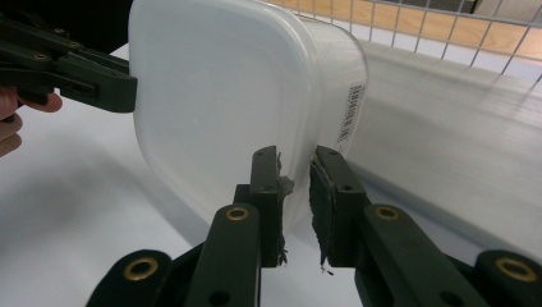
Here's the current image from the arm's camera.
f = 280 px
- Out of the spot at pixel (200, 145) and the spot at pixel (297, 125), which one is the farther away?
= spot at pixel (200, 145)
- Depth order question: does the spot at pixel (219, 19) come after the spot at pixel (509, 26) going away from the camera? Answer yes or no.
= no
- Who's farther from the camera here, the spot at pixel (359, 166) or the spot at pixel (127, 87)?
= spot at pixel (359, 166)
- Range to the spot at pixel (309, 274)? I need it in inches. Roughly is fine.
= 7
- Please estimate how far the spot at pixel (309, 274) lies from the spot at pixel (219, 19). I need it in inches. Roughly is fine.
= 6
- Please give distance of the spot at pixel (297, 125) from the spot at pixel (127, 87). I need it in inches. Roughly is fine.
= 5
